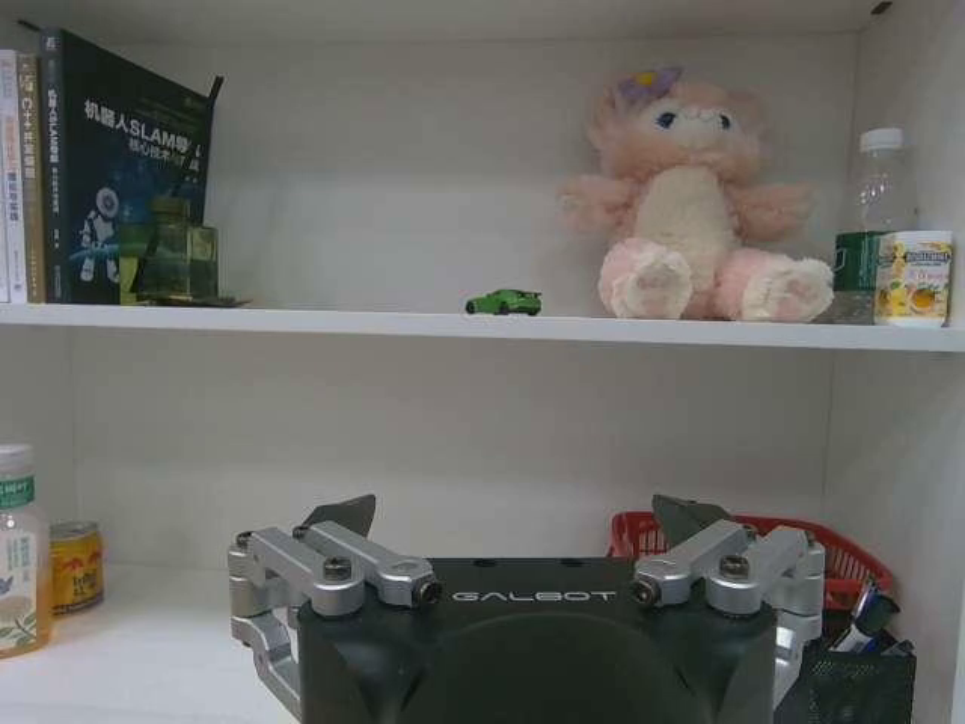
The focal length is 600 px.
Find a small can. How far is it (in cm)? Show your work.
Location: (70, 566)
Edges: (75, 522), (79, 609)
Size in the image = √((79 − 75)² + (609 − 522)²) = 87 px
Physical size ≈ 9.6 cm
Depth = focal length × physical size / size in the image = 600 × 9.6 / 87 = 66.2 cm
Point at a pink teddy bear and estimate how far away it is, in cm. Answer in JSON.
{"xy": [692, 204], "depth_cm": 57.0}
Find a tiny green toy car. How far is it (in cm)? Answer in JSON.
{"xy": [505, 302], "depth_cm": 53.6}
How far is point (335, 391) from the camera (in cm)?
74.8
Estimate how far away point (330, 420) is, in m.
0.753
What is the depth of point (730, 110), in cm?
59.3
